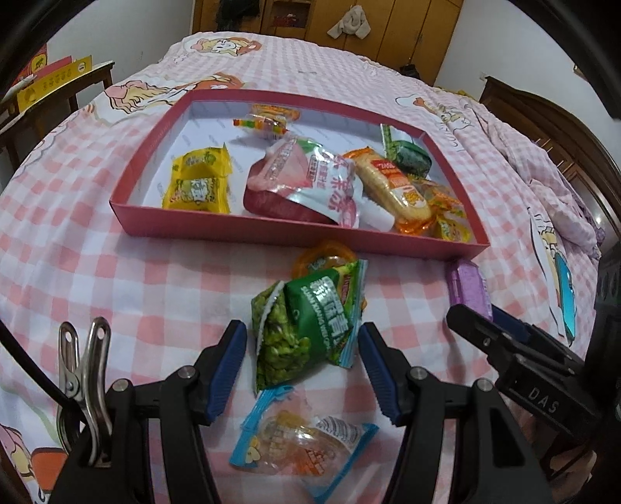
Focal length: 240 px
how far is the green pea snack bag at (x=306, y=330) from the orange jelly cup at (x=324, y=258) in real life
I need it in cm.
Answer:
approx 4.8 centimeters
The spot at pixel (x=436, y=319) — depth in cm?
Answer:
The depth is 14.3 centimeters.
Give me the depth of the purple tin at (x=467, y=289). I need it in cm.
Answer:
That's 14.5 centimeters.
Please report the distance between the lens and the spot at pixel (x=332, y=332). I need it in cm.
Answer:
The depth is 10.3 centimeters.
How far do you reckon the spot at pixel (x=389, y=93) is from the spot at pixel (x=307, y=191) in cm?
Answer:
Around 71.7 centimeters, point to point.
